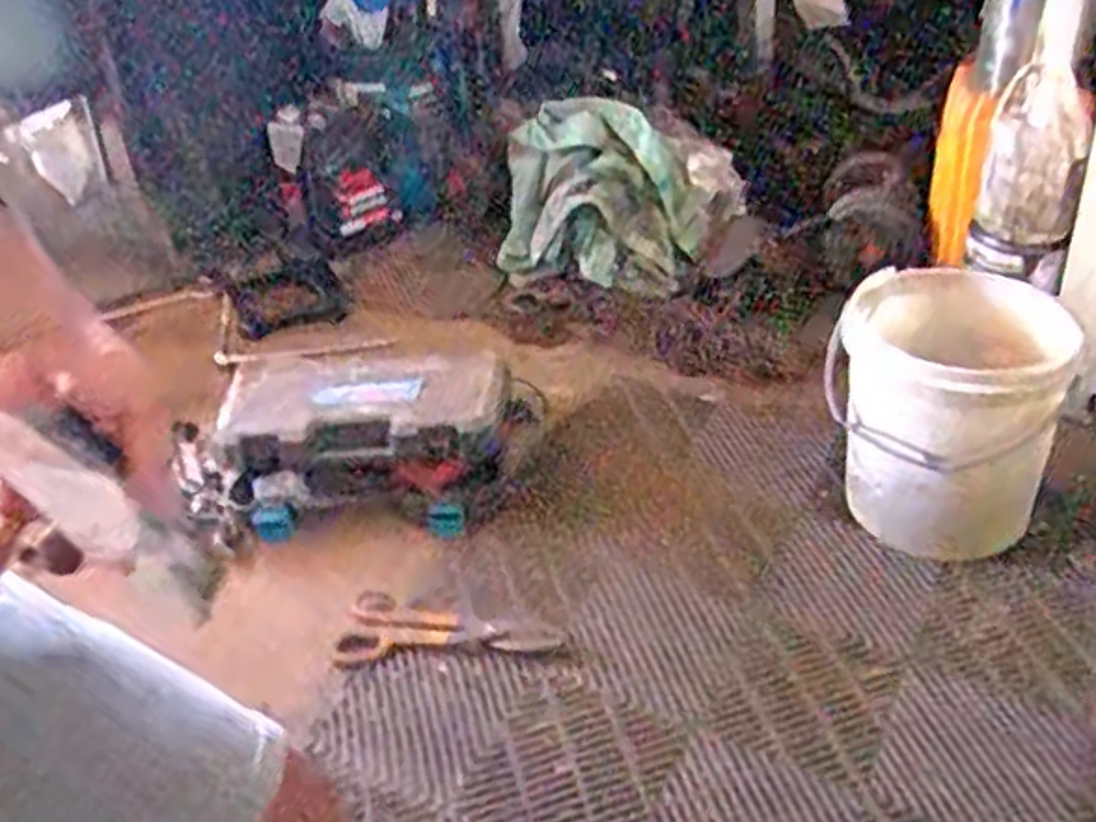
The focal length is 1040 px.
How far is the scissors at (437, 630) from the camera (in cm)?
134.5
